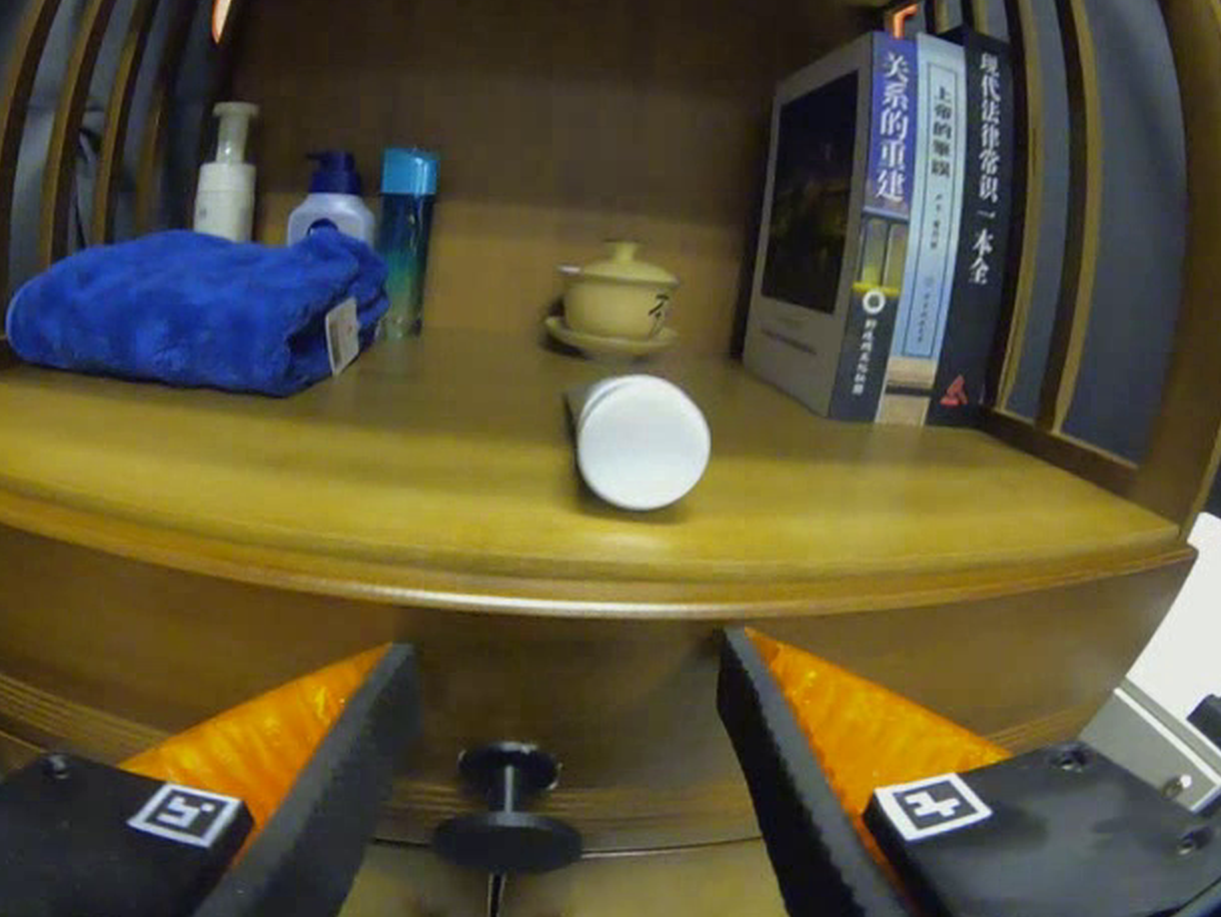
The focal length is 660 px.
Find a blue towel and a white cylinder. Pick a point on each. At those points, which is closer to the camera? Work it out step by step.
Blue towel: pixel (175, 305), depth ≈ 25.8 cm
White cylinder: pixel (637, 425), depth ≈ 18.5 cm
Comparison: 18.5 < 25.8
Closer: white cylinder
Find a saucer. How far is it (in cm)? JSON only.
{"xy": [593, 345], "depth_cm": 45.8}
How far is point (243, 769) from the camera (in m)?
0.088
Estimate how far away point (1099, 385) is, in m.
0.807
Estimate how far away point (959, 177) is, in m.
0.307
